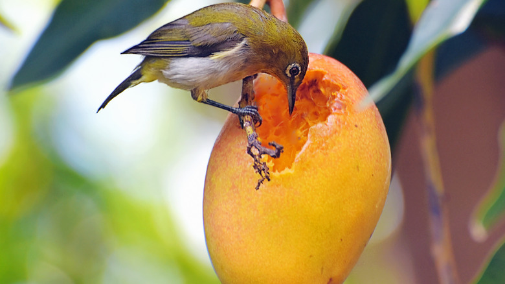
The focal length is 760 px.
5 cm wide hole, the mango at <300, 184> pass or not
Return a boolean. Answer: False
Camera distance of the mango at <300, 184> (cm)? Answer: 31.8 cm
